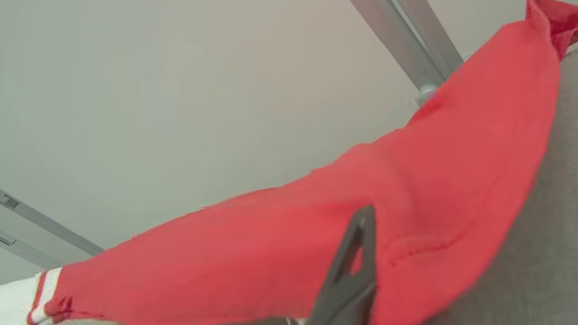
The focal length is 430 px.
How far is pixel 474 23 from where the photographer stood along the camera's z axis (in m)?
0.499

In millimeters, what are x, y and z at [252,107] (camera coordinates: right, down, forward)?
(-53, -86, 693)

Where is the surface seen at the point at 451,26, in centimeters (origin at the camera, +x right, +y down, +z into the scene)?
(20.1, -17.0, 51.1)

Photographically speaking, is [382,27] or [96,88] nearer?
[382,27]

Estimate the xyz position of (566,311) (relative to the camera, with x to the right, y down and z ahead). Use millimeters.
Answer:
(93, 51, 128)

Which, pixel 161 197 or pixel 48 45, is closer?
pixel 48 45

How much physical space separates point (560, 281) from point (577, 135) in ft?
0.257

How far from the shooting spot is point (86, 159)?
2.990 feet

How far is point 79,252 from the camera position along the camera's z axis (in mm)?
1130

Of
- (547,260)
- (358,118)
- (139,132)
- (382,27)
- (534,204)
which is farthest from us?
(139,132)

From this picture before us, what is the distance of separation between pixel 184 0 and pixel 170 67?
0.118 meters

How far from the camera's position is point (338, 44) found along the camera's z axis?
0.576 m

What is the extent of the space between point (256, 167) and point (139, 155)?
0.750 ft

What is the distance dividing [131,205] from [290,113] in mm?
484

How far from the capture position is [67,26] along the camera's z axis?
691 millimetres

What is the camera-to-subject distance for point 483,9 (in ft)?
1.586

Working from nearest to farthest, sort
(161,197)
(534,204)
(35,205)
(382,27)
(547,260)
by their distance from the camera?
1. (547,260)
2. (534,204)
3. (382,27)
4. (161,197)
5. (35,205)

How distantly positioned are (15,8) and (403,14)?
563 mm

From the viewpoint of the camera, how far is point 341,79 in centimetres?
61.1

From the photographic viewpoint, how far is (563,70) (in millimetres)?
219

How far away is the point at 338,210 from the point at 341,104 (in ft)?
1.621

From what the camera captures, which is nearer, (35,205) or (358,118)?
(358,118)

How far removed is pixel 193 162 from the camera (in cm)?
83.0
